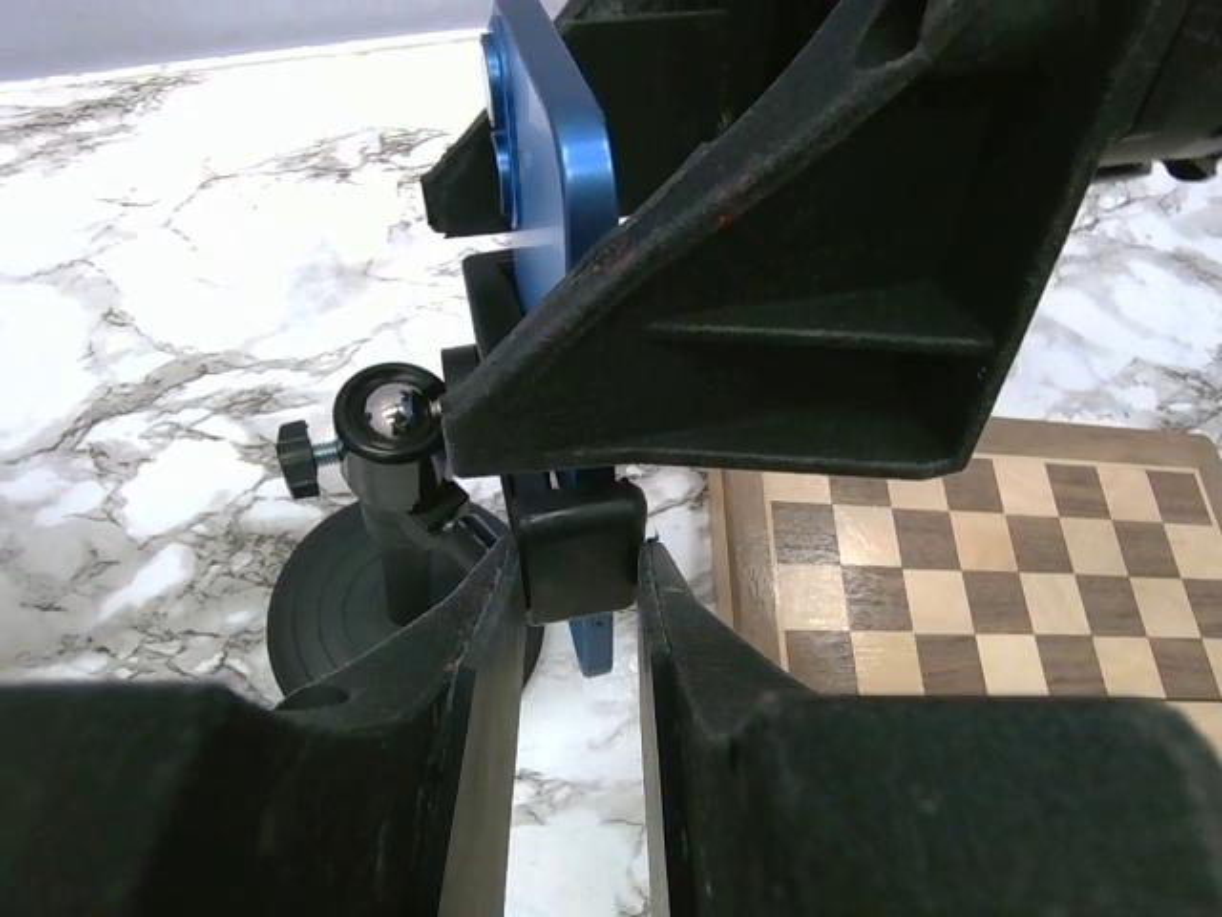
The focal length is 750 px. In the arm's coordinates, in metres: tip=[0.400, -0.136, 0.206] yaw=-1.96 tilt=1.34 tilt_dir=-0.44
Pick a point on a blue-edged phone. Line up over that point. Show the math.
Blue-edged phone: pixel (548, 125)
Spot straight below the gripper: (584, 561)
Offset right in the image ≈ -0.014 m
Offset up in the image ≈ 0.037 m
Image right, in the arm's axes = (cos(yaw), sin(yaw)) = (cos(-1.96), sin(-1.96)) = (-0.379, -0.925)
Image up, in the arm's axes = (-sin(yaw), cos(yaw)) = (0.925, -0.379)
Move = offset right × image right + offset up × image up = -0.014 × (-0.379, -0.925) + 0.037 × (0.925, -0.379) = (0.040, -0.001) m
Target = tip + move = (0.400, -0.136) + (0.040, -0.001) = (0.440, -0.137) m
Distance to move = √(0.040² + (-0.001)²) = 0.040 m
Lined up before the move (within 0.02 m)? 0.040 ≥ 0.02, so no
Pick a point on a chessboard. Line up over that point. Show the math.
Chessboard: pixel (1051, 572)
Spot straight below the gripper: (584, 561)
Offset right in the image ≈ 0.250 m
Offset up in the image ≈ 0.063 m
Image right, in the arm's axes = (cos(yaw), sin(yaw)) = (cos(-1.96), sin(-1.96)) = (-0.379, -0.925)
Image up, in the arm's axes = (-sin(yaw), cos(yaw)) = (0.925, -0.379)
Move = offset right × image right + offset up × image up = 0.250 × (-0.379, -0.925) + 0.063 × (0.925, -0.379) = (-0.036, -0.255) m
Target = tip + move = (0.400, -0.136) + (-0.036, -0.255) = (0.364, -0.391) m
Distance to move = √((-0.036)² + (-0.255)²) = 0.258 m
Lined up before the move (within 0.02 m)? 0.258 ≥ 0.02, so no
